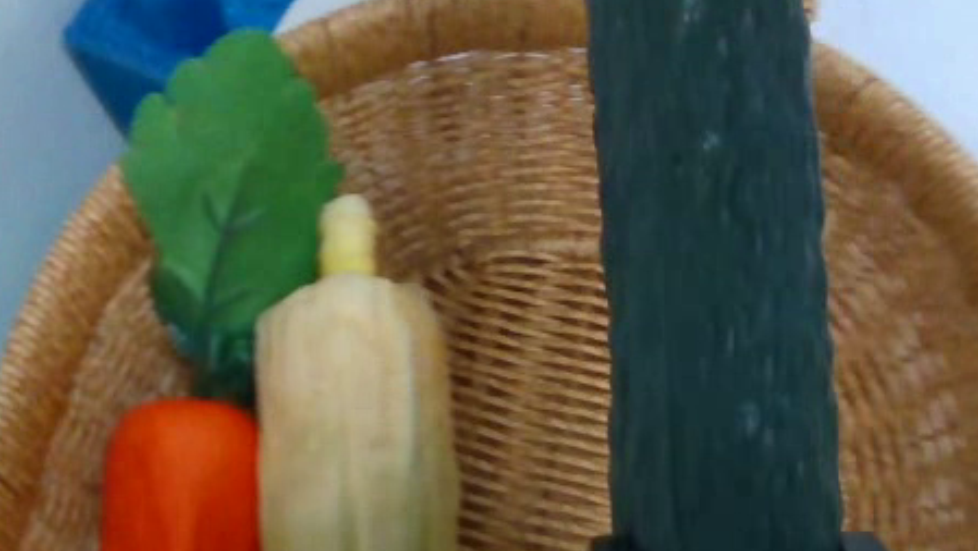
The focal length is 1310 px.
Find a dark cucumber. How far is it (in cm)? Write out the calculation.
Position in the image: (726, 434)
Opposite edges: (613, 381), (830, 366)
Size in the image = sqrt((830 - 613)^2 + (381 - 366)^2) = 218 px
Actual size: about 3.0 cm
Depth = focal length * actual size / size in the image = 1310 * 3.0 / 218 = 18.0 cm
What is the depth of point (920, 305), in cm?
36.1
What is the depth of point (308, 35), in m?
0.37
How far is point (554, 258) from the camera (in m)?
0.41
